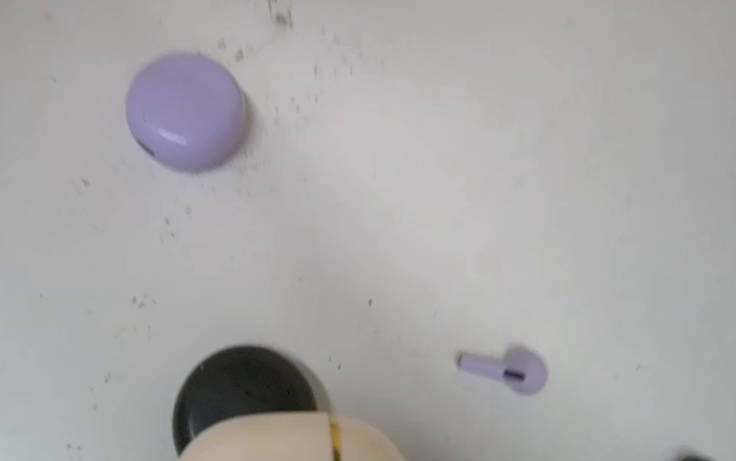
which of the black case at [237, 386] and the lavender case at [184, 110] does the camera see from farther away the lavender case
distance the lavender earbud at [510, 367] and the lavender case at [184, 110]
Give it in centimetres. about 15.9 cm
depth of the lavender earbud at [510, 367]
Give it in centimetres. about 20.0 cm
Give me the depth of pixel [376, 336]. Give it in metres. about 0.203 m
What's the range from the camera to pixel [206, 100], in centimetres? about 21.1 cm
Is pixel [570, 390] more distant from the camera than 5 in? yes
